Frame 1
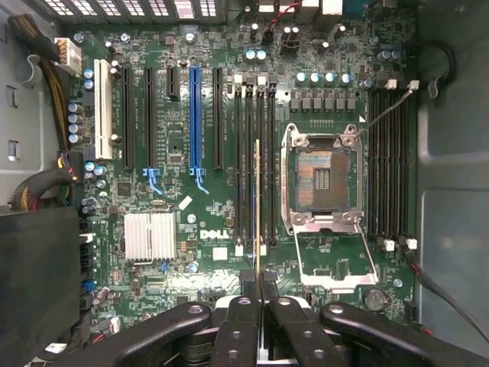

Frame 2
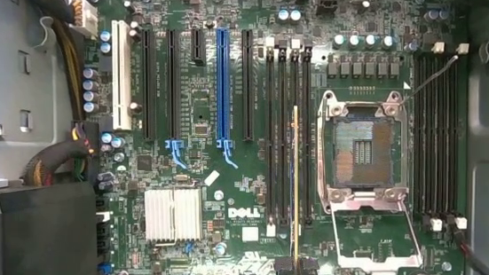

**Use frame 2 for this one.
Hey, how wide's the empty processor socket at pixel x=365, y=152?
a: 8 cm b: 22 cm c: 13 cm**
a

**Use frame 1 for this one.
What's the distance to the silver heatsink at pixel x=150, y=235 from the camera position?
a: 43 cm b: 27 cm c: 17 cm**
b

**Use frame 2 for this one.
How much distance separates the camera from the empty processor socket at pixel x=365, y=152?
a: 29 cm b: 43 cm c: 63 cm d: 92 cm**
a

